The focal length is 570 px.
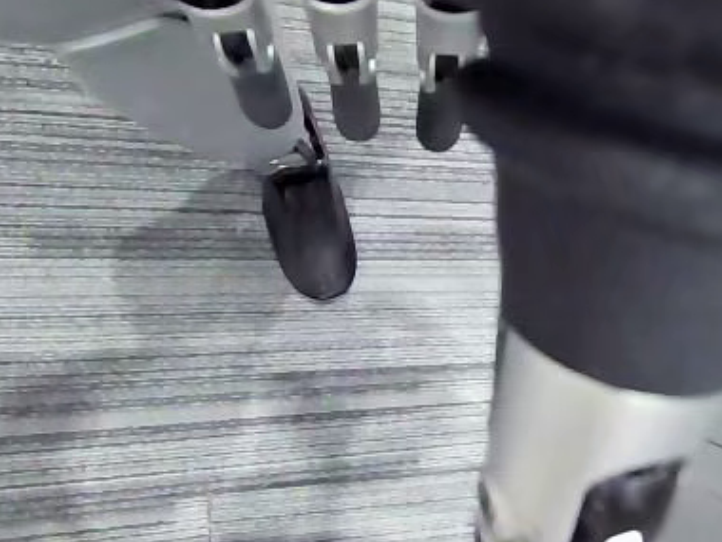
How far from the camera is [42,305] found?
1.617ft

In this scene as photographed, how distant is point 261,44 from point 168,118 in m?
0.116

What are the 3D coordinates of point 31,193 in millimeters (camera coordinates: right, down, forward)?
(-260, -63, 489)

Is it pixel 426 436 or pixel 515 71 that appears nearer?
pixel 515 71

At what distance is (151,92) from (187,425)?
0.345 m

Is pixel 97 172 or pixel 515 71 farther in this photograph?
pixel 97 172

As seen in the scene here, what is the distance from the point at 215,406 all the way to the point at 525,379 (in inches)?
18.85

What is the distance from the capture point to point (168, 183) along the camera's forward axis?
1.648ft

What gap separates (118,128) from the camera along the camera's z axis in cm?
49.6

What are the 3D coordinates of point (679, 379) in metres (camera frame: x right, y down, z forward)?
(0.035, 0.012, 0.060)

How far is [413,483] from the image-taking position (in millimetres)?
541

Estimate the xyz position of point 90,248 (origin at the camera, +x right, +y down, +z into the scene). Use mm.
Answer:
(-219, -19, 496)

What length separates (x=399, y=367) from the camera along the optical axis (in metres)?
0.537

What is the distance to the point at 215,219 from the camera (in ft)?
1.669

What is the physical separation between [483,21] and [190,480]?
0.519 meters

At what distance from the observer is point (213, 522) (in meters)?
0.515

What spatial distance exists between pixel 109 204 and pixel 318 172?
0.571 ft

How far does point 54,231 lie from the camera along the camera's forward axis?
1.614ft

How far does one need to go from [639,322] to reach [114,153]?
0.505 m

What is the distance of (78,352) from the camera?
0.497 m

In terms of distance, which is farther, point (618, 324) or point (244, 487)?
point (244, 487)
